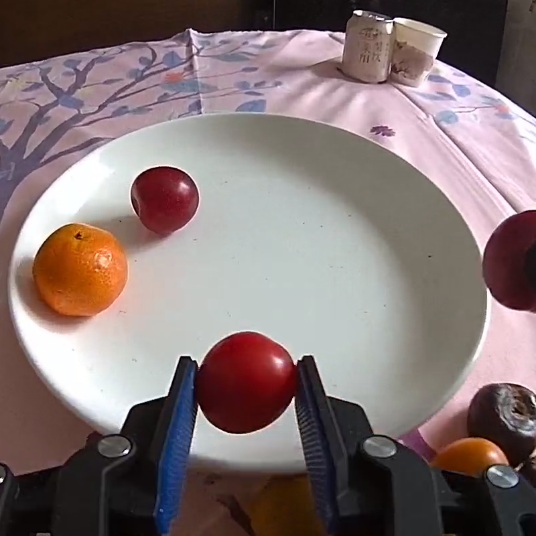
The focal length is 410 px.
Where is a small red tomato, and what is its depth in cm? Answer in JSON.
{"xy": [244, 382], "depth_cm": 11.2}
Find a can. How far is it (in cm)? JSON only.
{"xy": [368, 40], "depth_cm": 44.7}
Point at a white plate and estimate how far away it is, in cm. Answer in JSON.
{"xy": [319, 242], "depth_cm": 24.9}
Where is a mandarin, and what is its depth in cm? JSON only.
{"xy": [81, 266], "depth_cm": 17.6}
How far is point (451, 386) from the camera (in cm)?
14.8
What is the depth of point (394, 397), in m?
0.165
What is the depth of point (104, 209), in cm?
25.0
